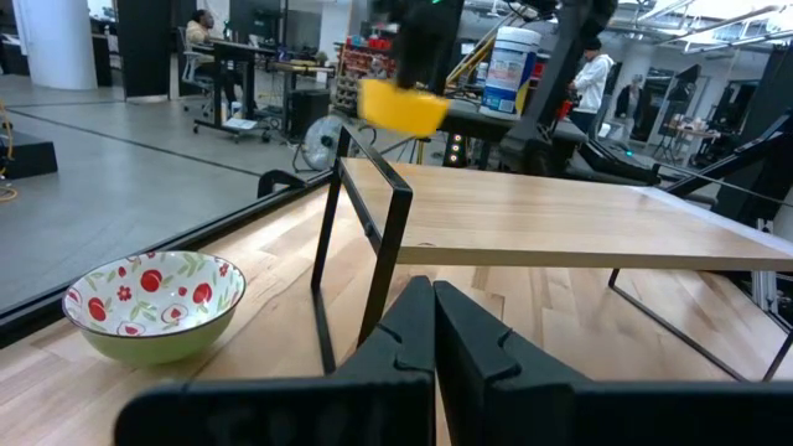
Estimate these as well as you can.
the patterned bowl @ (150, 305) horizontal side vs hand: Left.
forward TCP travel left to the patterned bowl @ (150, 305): 18.6 cm.
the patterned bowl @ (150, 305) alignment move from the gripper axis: 21.4 cm left, 11.5 cm down.
